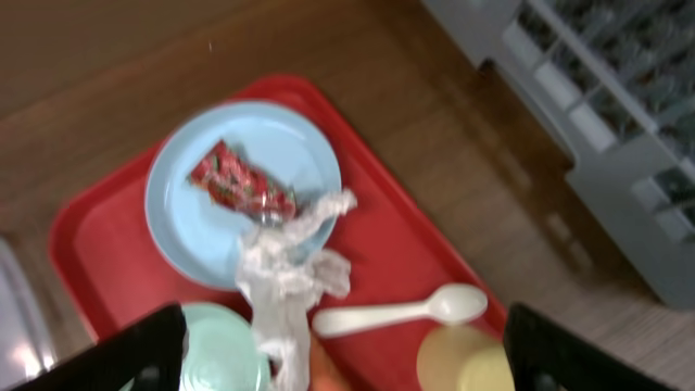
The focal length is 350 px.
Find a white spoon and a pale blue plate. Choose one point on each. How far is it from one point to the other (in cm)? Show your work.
White spoon: pixel (457, 303), depth ~ 31.8 cm
Pale blue plate: pixel (197, 228), depth ~ 33.7 cm
Gap in the image plane ~ 25.3 cm
Depth gap = 33.7 - 31.8 = 1.9 cm
Straight-line distance = sqrt(gap in the image plane**2 + depth gap**2) = sqrt(25.3**2 + 1.9**2) = 25.4 cm
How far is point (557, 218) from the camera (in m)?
0.36
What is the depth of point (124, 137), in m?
0.37
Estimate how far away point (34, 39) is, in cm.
39.9
